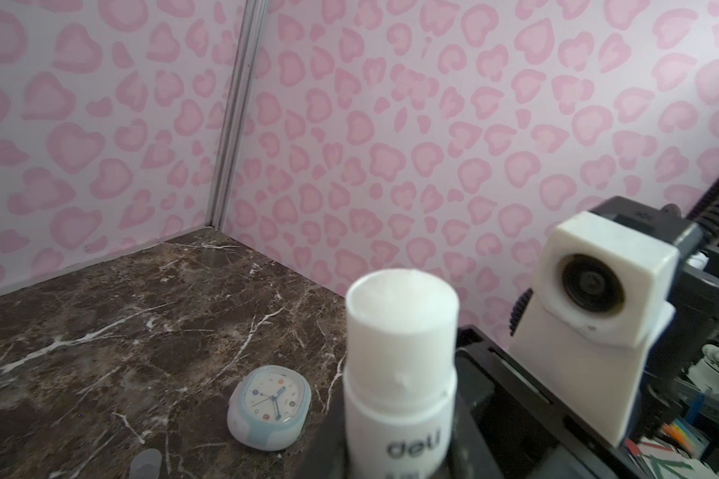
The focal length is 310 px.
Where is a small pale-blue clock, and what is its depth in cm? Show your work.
Location: (268, 407)
Endpoints: (230, 396), (305, 418)
Span in the image = √((305 − 230)² + (418 − 396)²) = 78 px
Physical span ≈ 9.9 cm
Distance from the camera = focal length × physical span / span in the image = 310 × 9.9 / 78 = 39.3 cm
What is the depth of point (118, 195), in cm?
56.6
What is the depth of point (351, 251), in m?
0.77
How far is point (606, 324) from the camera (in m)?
0.10
